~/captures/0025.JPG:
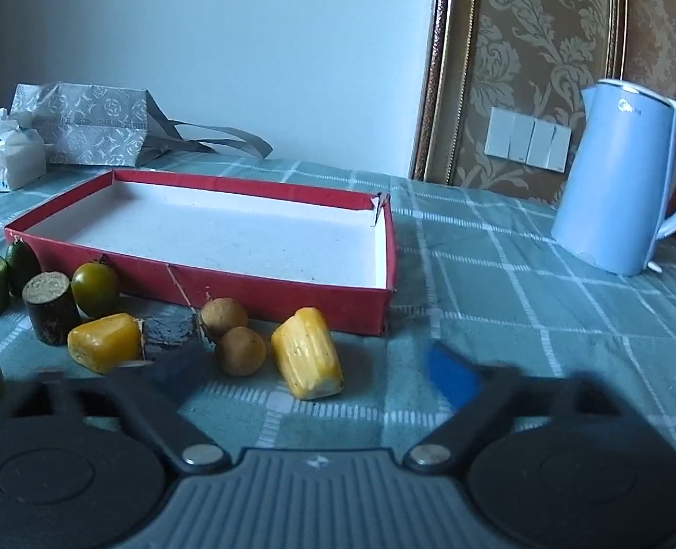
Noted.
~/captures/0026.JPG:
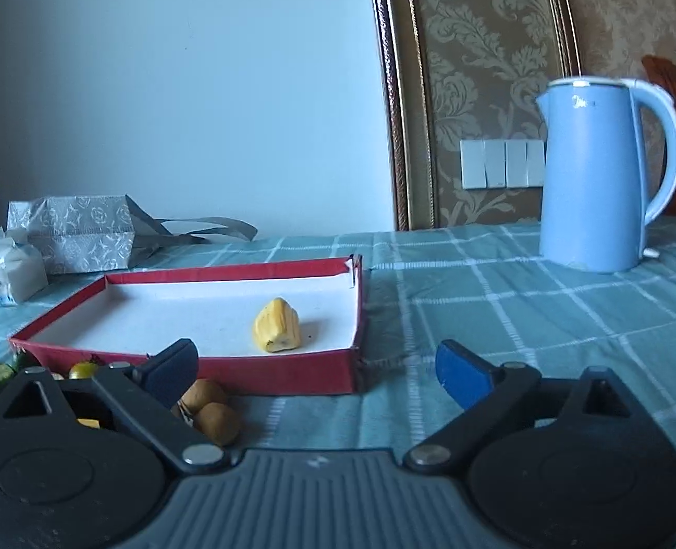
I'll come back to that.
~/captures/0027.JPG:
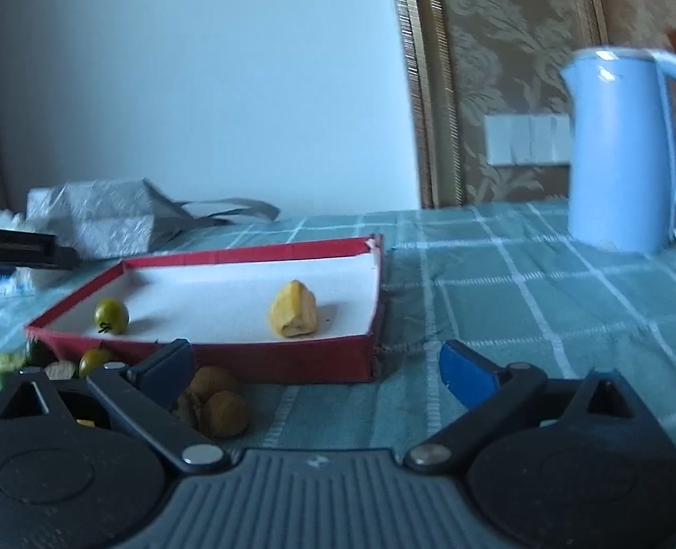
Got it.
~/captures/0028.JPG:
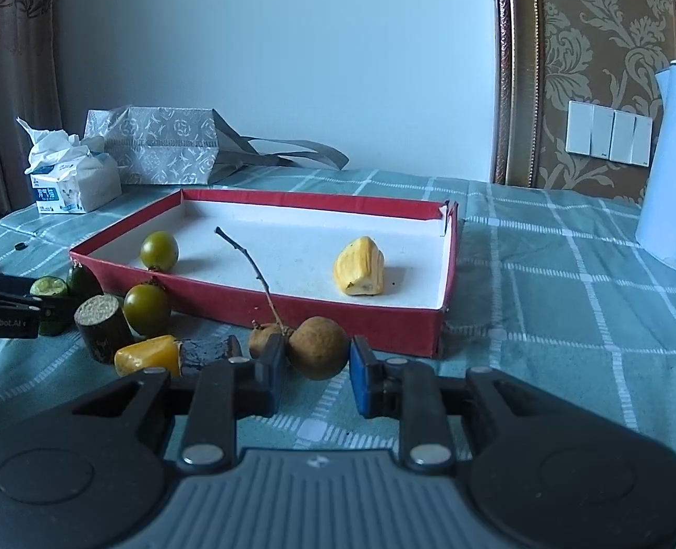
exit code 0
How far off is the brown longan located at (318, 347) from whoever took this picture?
130 mm
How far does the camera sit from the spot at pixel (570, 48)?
480 mm
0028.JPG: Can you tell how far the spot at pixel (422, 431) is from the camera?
66 mm
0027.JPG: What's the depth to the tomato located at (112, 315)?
306 mm
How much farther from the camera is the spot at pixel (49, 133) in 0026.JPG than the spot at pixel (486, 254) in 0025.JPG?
386 mm
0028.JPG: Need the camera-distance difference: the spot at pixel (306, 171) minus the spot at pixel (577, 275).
307 mm
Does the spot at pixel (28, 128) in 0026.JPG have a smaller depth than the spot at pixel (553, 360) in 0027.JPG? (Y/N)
N
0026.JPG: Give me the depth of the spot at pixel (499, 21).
578 mm
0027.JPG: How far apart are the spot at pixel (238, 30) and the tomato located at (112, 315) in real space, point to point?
663 mm
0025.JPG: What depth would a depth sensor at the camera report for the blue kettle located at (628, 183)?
365 mm
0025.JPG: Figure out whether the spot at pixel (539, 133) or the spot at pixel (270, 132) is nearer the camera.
The spot at pixel (539, 133)
